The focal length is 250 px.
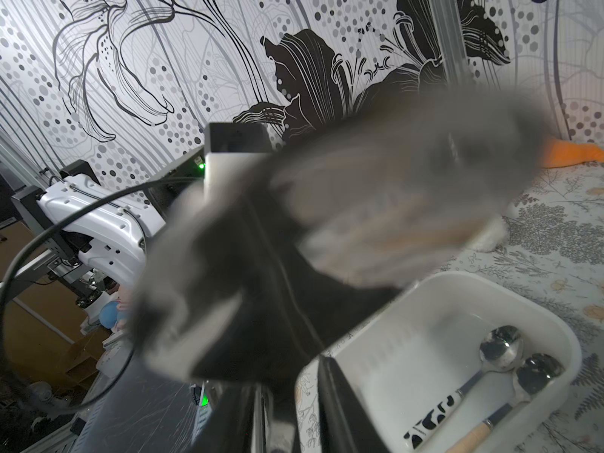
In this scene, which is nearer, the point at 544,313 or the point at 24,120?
the point at 544,313

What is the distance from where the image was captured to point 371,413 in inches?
13.06

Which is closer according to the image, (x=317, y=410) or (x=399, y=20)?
(x=317, y=410)

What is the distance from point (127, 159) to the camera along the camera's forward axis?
1.985 ft

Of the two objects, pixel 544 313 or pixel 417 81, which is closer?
pixel 544 313

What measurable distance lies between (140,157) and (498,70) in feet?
2.802

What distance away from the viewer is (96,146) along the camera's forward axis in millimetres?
582

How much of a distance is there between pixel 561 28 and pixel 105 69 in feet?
2.866

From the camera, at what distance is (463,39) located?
626mm

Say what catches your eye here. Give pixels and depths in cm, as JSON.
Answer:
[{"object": "storage box", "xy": [437, 282], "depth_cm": 36.5}, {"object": "cow-patterned spoon", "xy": [501, 347], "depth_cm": 30.2}, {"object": "wooden-handled spoon", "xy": [537, 372], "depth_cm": 27.1}]

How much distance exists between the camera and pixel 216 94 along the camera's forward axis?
23.28 inches

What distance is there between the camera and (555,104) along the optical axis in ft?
1.725

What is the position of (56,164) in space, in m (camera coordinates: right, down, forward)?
(-0.597, -0.140, 0.579)

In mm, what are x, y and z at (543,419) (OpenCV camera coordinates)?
(234, 175, 261)

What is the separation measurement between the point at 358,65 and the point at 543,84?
36.6 centimetres

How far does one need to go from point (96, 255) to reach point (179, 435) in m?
0.328

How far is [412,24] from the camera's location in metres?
0.620

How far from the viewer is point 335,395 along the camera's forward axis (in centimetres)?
7.4
